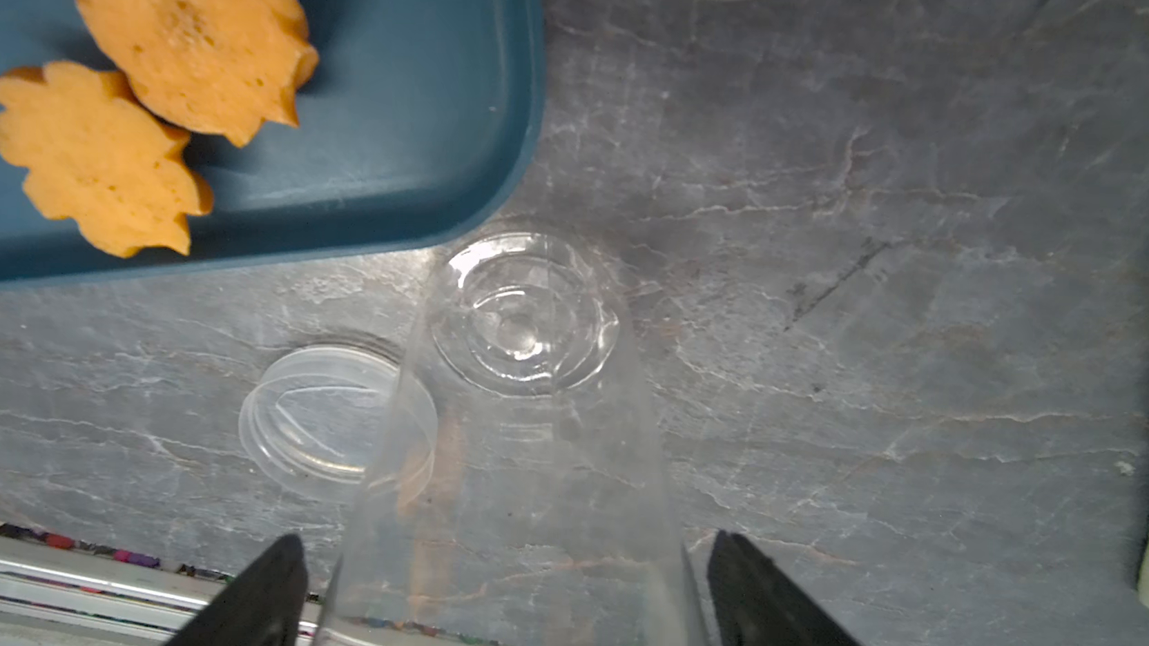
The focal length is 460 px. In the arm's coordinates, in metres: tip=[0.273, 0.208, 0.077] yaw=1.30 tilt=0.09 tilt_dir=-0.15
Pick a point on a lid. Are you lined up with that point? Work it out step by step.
Lid: at (311, 414)
Going straight down, the gripper lands at: (507, 349)
Error right in the image ≈ -0.072 m
Error up in the image ≈ -0.029 m
Image right, in the arm's axes = (cos(yaw), sin(yaw)) = (cos(1.30), sin(1.30)) = (0.267, 0.964)
Image up, in the arm's axes = (-sin(yaw), cos(yaw)) = (-0.964, 0.267)
Move = error right × image right + error up × image up = -0.072 × (0.267, 0.964) + (-0.029) × (-0.964, 0.267) = (0.009, -0.077) m
Target = tip + move = (0.273, 0.208) + (0.009, -0.077) = (0.282, 0.131) m
Distance to move = √(0.009² + (-0.077)²) = 0.078 m
Lined up (within 0.02 m)? 0.078 ≥ 0.02, so no
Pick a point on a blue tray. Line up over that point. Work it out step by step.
Blue tray: at (403, 159)
Going straight down, the gripper lands at: (507, 349)
Error right in the image ≈ -0.026 m
Error up in the image ≈ 0.060 m
Image right, in the arm's axes = (cos(yaw), sin(yaw)) = (cos(1.30), sin(1.30)) = (0.267, 0.964)
Image up, in the arm's axes = (-sin(yaw), cos(yaw)) = (-0.964, 0.267)
Move = error right × image right + error up × image up = -0.026 × (0.267, 0.964) + 0.060 × (-0.964, 0.267) = (-0.065, -0.009) m
Target = tip + move = (0.273, 0.208) + (-0.065, -0.009) = (0.208, 0.199) m
Distance to move = √((-0.065)² + (-0.009)²) = 0.066 m
Already lined up (within 0.02 m)? 0.066 ≥ 0.02, so no
